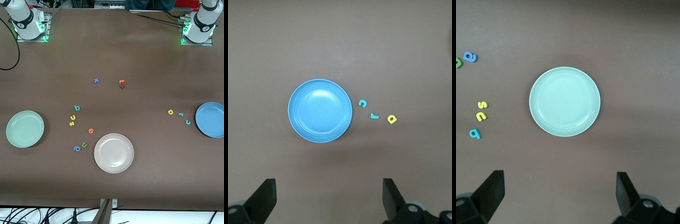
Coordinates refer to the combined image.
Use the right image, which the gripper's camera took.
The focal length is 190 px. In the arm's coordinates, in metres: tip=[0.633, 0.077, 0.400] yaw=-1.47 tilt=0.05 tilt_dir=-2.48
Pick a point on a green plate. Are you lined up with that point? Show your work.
Green plate: pixel (564, 102)
Going straight down, the gripper lands at: (566, 105)
Offset right in the picture: about -0.004 m
Offset up in the picture: about 0.010 m
Picture right, in the arm's axes = (cos(yaw), sin(yaw)) = (cos(-1.47), sin(-1.47)) = (0.101, -0.995)
Picture up, in the arm's axes = (-sin(yaw), cos(yaw)) = (0.995, 0.101)
Move = offset right * picture right + offset up * picture up = -0.004 * (0.101, -0.995) + 0.010 * (0.995, 0.101) = (0.010, 0.005) m
Target = tip + move = (0.633, 0.077) + (0.010, 0.005) = (0.643, 0.082) m
Distance to move = sqrt(0.010^2 + 0.005^2) = 0.011 m
Lined up (within 0.02 m)? 0.011 < 0.02, so yes
